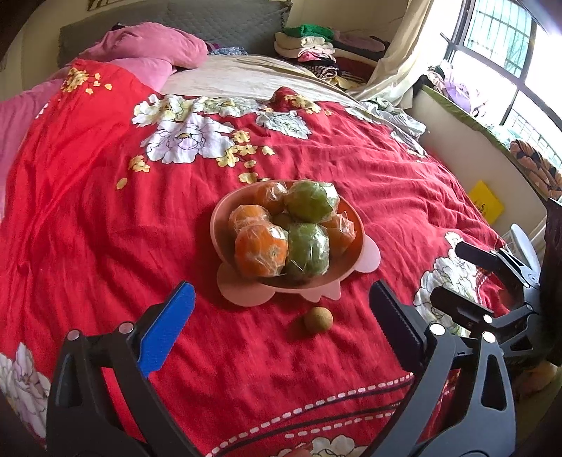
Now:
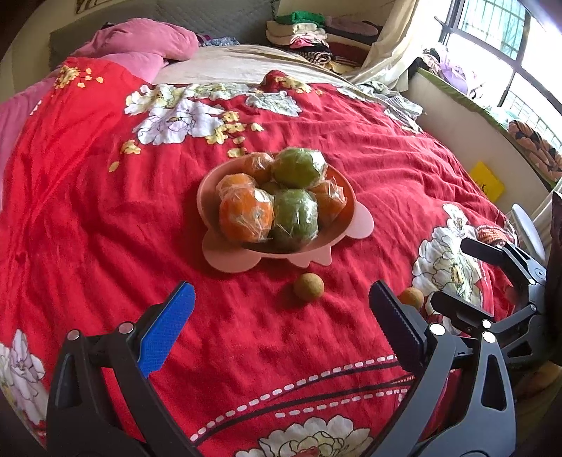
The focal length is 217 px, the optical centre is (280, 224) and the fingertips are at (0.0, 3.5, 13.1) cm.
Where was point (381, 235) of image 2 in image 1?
[386, 268]
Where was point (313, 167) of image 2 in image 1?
[327, 203]
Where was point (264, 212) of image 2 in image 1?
[280, 249]
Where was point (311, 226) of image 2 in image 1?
[322, 262]
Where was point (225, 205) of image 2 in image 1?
[241, 241]
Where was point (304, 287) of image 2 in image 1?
[314, 321]
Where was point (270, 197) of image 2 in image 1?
[285, 233]
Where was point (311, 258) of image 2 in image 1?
[322, 293]
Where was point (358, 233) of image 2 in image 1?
[365, 267]
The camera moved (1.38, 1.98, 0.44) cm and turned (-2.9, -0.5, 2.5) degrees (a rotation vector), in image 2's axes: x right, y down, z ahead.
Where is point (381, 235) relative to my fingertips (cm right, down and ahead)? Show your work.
Same point in image 1: (386, 268)
Lens distortion: too large to triangulate
Depth: about 20.1 cm
Right of the camera: about 10.1 cm
Down from the camera: about 1.1 cm
Offset = (right, down, depth) - fingertips = (10.1, 1.1, 20.1) - (0.0, 3.5, 13.1) = (10.1, -2.4, 7.0) cm
Is that point where the fingertips would close? no
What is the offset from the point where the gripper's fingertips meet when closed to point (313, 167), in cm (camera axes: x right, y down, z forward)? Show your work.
Same point in image 1: (327, 203)
Lens distortion: small
With the camera's turn undone = (327, 203) rotated by (2.9, 0.5, -2.5) degrees = (328, 190)
Parallax in y = 190 - 167 = 23 px
Pixels from centre = 190 - 224 = -34 px
Depth = (focal length * move down - pixels from centre * move ahead) / parallax = (217 * 1.98 - (-34) * 0.44) / 23 = (429.66 - (-14.96)) / 23 = 444.62 / 23 = 19.3 cm
Right of the camera: about 3.1 cm
Down from the camera: about -5.2 cm
Offset = (right, down, depth) - fingertips = (3.1, -5.2, 19.3) - (0.0, 3.5, 13.1) = (3.1, -8.7, 6.2) cm
Is that point where the fingertips would close? no
